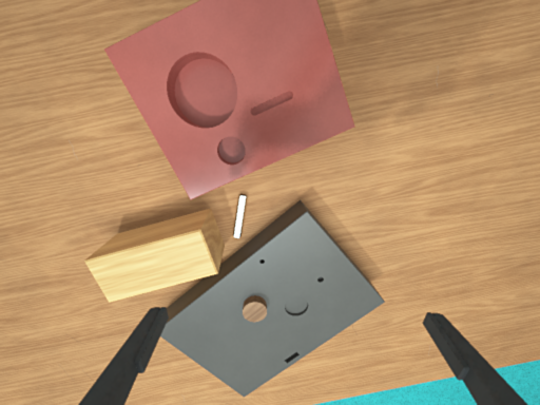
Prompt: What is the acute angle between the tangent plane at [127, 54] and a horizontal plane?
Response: 0 deg

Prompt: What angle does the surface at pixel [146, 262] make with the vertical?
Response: 90 deg

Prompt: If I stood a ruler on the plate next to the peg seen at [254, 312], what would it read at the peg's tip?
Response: 0.9 cm

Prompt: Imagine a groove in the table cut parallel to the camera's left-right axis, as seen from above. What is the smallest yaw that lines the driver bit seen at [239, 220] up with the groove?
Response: 80 deg

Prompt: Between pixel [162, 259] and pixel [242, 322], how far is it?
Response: 10.2 cm

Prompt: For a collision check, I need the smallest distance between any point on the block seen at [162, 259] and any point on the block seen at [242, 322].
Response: 1.3 cm

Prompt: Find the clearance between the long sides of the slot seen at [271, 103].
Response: 0.5 cm

